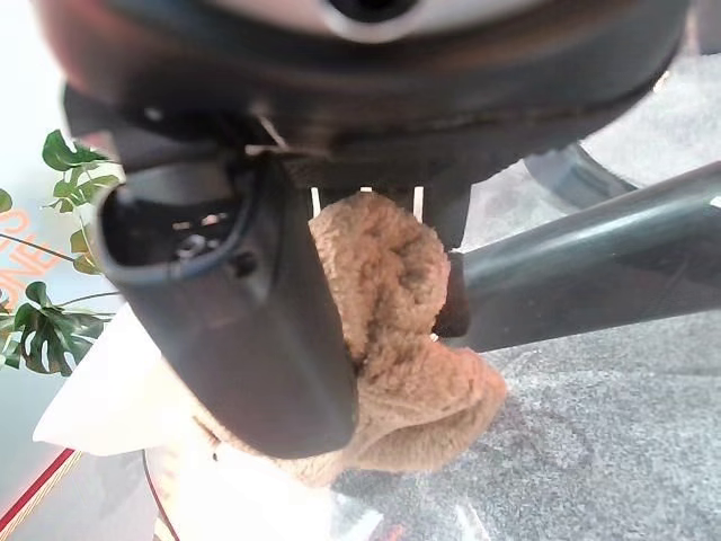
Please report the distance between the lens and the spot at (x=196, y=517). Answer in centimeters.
77.8 centimeters, roughly.

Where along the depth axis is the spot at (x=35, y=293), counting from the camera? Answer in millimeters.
About 1016 millimeters from the camera.

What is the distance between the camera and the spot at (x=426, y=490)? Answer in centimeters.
51.0 centimeters, roughly.

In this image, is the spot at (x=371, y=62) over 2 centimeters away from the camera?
yes

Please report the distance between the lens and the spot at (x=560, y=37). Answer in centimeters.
That's 4.3 centimeters.

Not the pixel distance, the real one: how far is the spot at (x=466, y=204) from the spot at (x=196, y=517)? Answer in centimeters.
That's roughly 96.9 centimeters.

